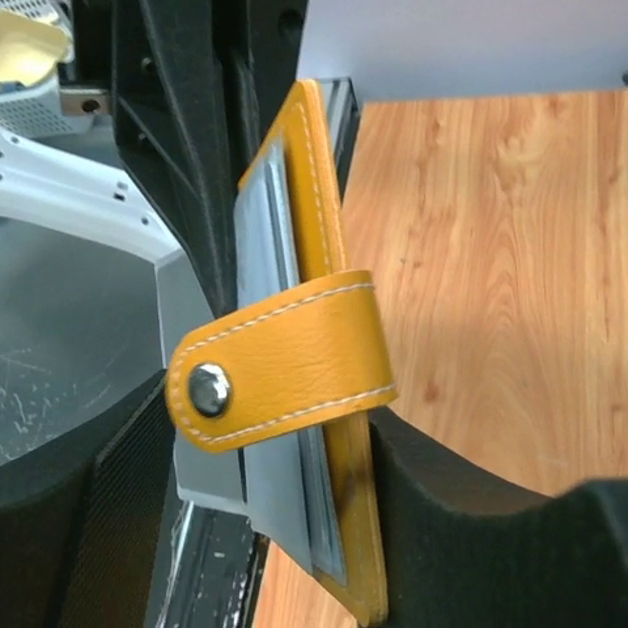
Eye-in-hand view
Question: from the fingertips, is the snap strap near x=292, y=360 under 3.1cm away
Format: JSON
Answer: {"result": false}

